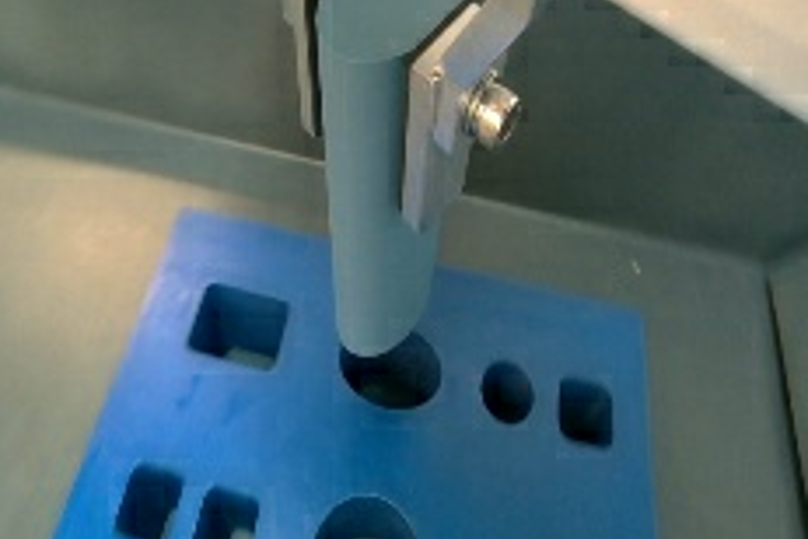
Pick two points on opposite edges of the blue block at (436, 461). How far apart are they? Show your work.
Real size ≈ 23.3 cm
Opposite edges: (85, 461), (648, 461)
Apparent size = 648 − 85 = 563 px
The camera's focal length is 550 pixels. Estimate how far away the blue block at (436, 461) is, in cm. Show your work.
Depth = focal length × real size / apparent size = 550 × 23.3 / 563 = 22.8 cm
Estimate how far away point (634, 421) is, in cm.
22.9
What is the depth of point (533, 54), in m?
0.294
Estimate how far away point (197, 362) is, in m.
0.246
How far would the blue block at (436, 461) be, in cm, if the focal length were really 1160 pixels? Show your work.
Depth = focal length × real size / apparent size = 1160 × 23.3 / 563 = 48.0 cm
